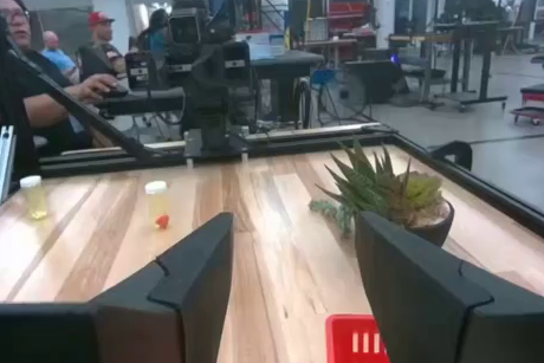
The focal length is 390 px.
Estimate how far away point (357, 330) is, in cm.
26.1
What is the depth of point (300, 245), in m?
0.465
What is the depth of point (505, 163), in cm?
286.1
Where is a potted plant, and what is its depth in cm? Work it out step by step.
Position in the image: (401, 195)
Edge pixels: (333, 178), (449, 230)
Size in the image = √((449 − 333)² + (230 − 178)²) = 127 px
Real size ≈ 12.7 cm
Distance = focal length × real size ÷ size in the image = 390 × 12.7 ÷ 127 = 39.0 cm
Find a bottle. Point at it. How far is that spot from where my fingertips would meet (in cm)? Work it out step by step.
Where the fingertips would meet: at (296, 226), depth ≈ 10.9 cm
Bottle: at (30, 182), depth ≈ 57.5 cm
Ahead = object depth − fingertip depth = 57.5 − 10.9 = 46.6 cm
Right of the fingertips ≈ -35.5 cm
Down from the fingertips ≈ 1.4 cm
Straight-line distance = √(ahead² + right² + down²) = √(46.6² + (-35.5)² + 1.4²) = 58.6 cm
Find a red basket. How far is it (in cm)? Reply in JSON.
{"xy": [356, 351], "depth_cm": 26.0}
